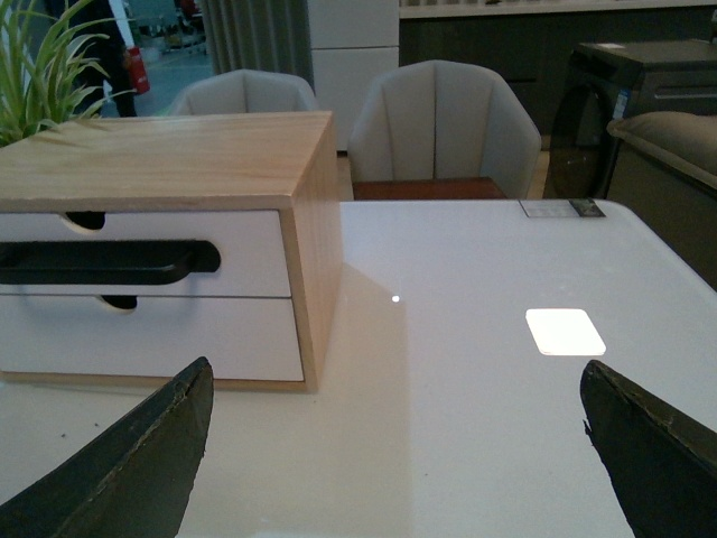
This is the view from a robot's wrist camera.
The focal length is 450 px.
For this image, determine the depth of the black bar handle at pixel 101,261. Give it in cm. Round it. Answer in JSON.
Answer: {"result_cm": 35}
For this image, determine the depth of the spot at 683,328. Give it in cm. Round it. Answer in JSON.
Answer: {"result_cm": 53}
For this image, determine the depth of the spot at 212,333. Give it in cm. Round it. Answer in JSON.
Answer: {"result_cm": 41}
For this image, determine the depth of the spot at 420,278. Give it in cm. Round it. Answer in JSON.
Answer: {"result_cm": 64}
